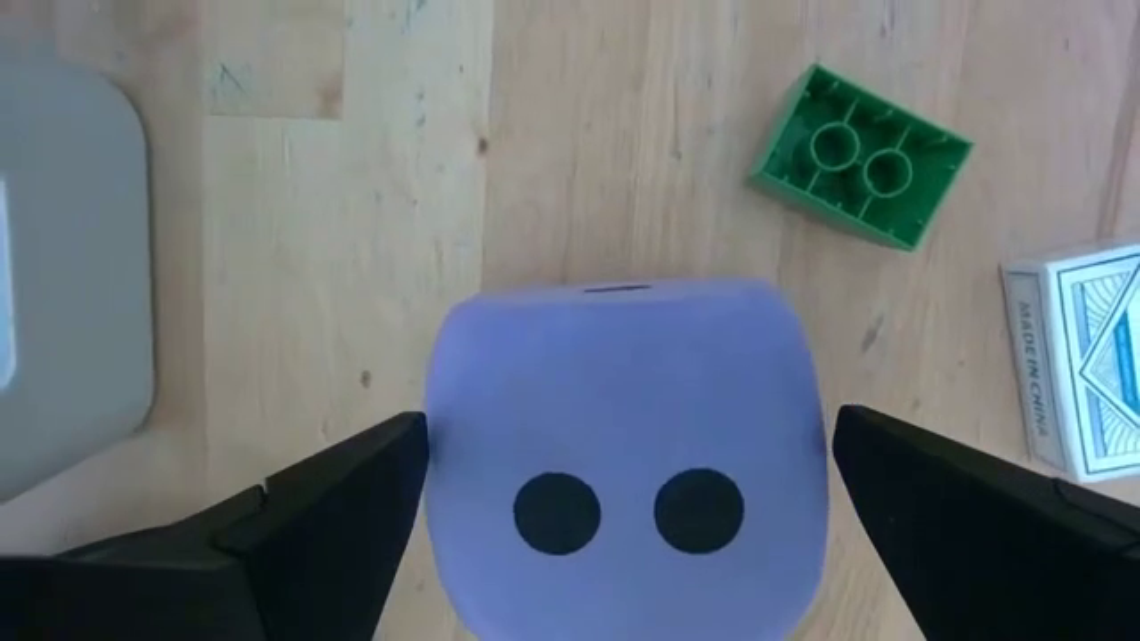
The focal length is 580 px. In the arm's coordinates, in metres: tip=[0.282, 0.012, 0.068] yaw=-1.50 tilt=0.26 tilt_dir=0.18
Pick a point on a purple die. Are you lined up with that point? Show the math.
Purple die: at (627, 453)
Where the gripper would land: (628, 426)
Error right in the image: about 0.000 m
Error up in the image: about -0.005 m
Image right, in the arm's axes = (cos(yaw), sin(yaw)) = (cos(-1.50), sin(-1.50)) = (0.071, -0.997)
Image up, in the arm's axes = (-sin(yaw), cos(yaw)) = (0.997, 0.071)
Move = error right * image right + error up * image up = 0.000 * (0.071, -0.997) + (-0.005) * (0.997, 0.071) = (-0.005, 0.000) m
New position = tip + move = (0.282, 0.012) + (-0.005, 0.000) = (0.277, 0.012) m
Length of the move = sqrt((-0.005)^2 + 0.000^2) = 0.005 m
Lined up (within 0.02 m)? 0.005 < 0.02, so yes
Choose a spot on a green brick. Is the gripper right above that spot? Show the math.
Green brick: at (863, 159)
Where the gripper would land: (628, 426)
Error right in the image: about 0.067 m
Error up in the image: about 0.060 m
Image right, in the arm's axes = (cos(yaw), sin(yaw)) = (cos(-1.50), sin(-1.50)) = (0.071, -0.997)
Image up, in the arm's axes = (-sin(yaw), cos(yaw)) = (0.997, 0.071)
Move = error right * image right + error up * image up = 0.067 * (0.071, -0.997) + 0.060 * (0.997, 0.071) = (0.065, -0.063) m
New position = tip + move = (0.282, 0.012) + (0.065, -0.063) = (0.347, -0.051) m
Length of the move = sqrt(0.065^2 + (-0.063)^2) = 0.091 m
Lined up (within 0.02 m)? 0.091 >= 0.02, so no
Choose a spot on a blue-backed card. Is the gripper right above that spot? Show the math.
Blue-backed card: at (1078, 357)
Where the gripper would land: (628, 426)
Error right in the image: about 0.130 m
Error up in the image: about 0.006 m
Image right, in the arm's axes = (cos(yaw), sin(yaw)) = (cos(-1.50), sin(-1.50)) = (0.071, -0.997)
Image up, in the arm's axes = (-sin(yaw), cos(yaw)) = (0.997, 0.071)
Move = error right * image right + error up * image up = 0.130 * (0.071, -0.997) + 0.006 * (0.997, 0.071) = (0.015, -0.129) m
New position = tip + move = (0.282, 0.012) + (0.015, -0.129) = (0.297, -0.117) m
Length of the move = sqrt(0.015^2 + (-0.129)^2) = 0.130 m
Lined up (within 0.02 m)? 0.130 >= 0.02, so no
